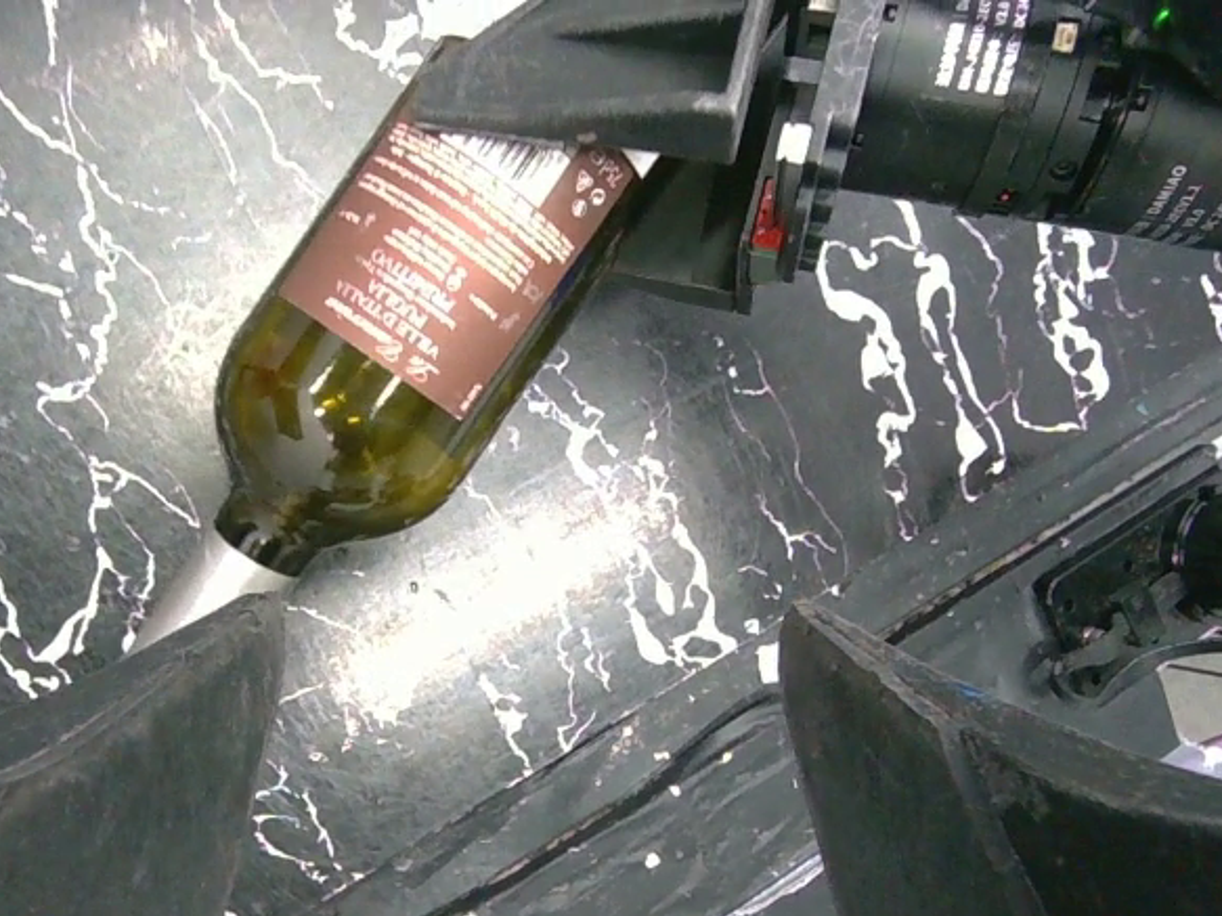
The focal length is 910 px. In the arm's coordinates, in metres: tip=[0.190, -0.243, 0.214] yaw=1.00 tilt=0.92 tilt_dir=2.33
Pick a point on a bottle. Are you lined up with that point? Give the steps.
Bottle: at (399, 334)
Where the gripper would land if it went straight down: (375, 563)
Gap right in the picture ≈ -0.010 m (as if seen from straight overhead; perspective puts the point's pixel right of the landing spot)
Gap up in the picture ≈ 0.060 m
Picture right, in the arm's axes = (cos(yaw), sin(yaw)) = (cos(1.00), sin(1.00)) = (0.540, 0.841)
Picture up, in the arm's axes = (-sin(yaw), cos(yaw)) = (-0.841, 0.540)
Move = gap right × picture right + gap up × picture up = -0.010 × (0.540, 0.841) + 0.060 × (-0.841, 0.540) = (-0.056, 0.024) m
Goal = tip + move = (0.190, -0.243) + (-0.056, 0.024) = (0.134, -0.219) m
Distance to move = √((-0.056)² + 0.024²) = 0.061 m
Lined up (within 0.02 m)? 0.061 ≥ 0.02, so no
